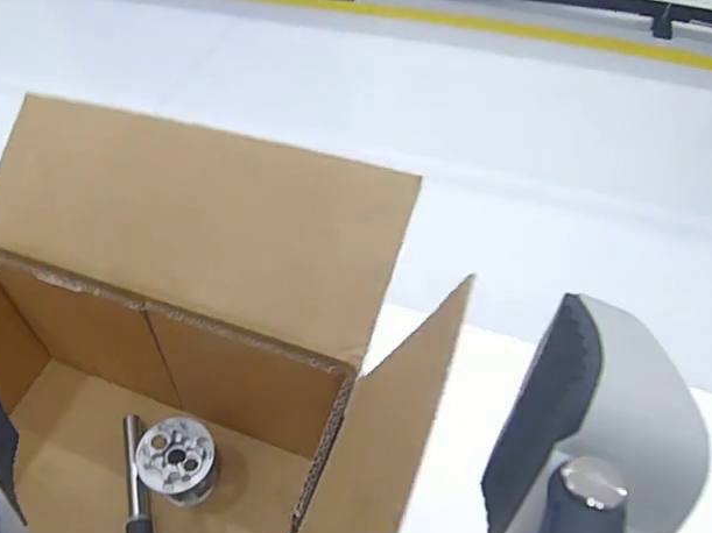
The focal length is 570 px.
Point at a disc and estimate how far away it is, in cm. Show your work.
Location: (177, 460)
Edges: (175, 417), (175, 503)
Size in pixels = 503 - 417 = 86 px
Actual size ~ 6.1 cm
Distance = focal length * actual size / size in pixels = 570 * 6.1 / 86 = 40.4 cm
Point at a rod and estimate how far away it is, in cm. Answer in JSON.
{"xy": [139, 532], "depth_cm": 41.6}
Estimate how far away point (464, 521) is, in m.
0.428
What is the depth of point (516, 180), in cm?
152.9
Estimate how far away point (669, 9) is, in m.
1.867
